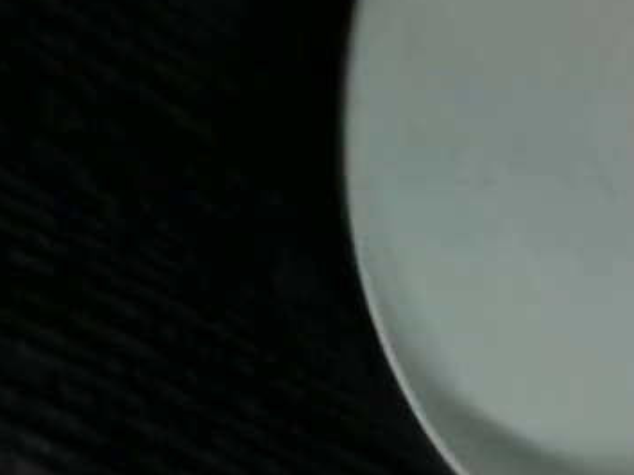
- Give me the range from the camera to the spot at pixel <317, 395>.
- about 23.7 cm
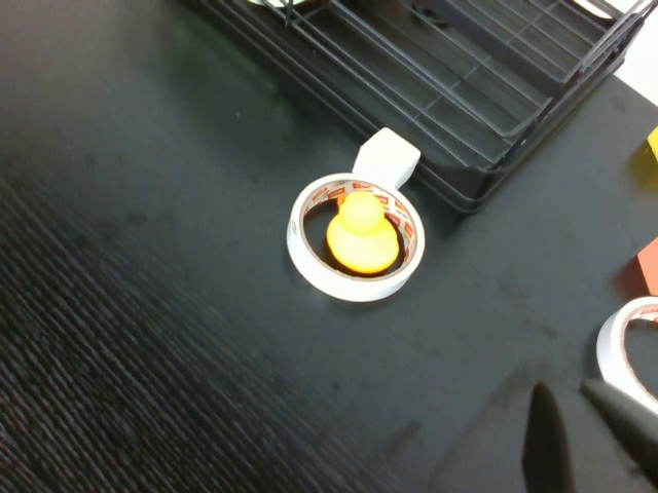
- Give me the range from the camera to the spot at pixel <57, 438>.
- about 32.8 cm
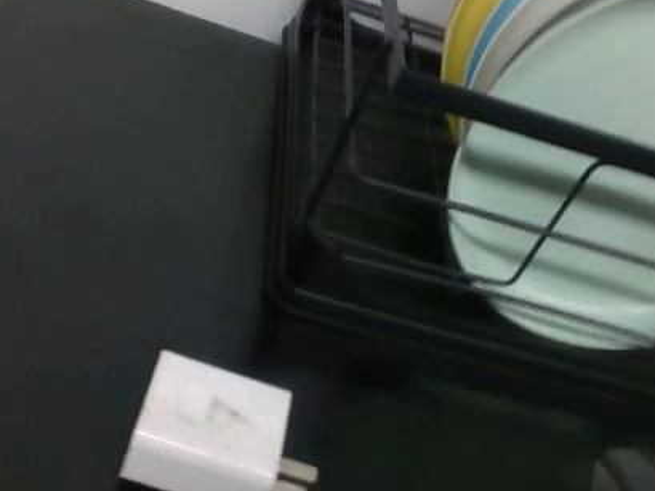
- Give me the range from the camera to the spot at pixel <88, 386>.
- about 38.1 cm
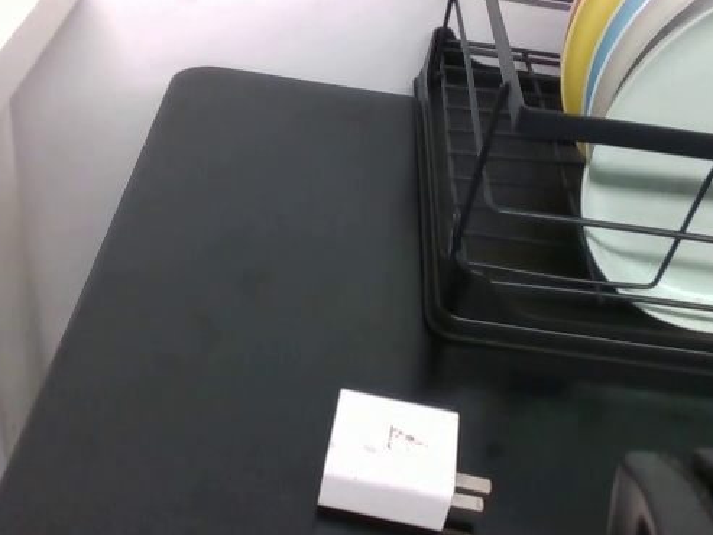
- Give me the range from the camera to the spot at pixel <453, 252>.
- about 46.2 cm
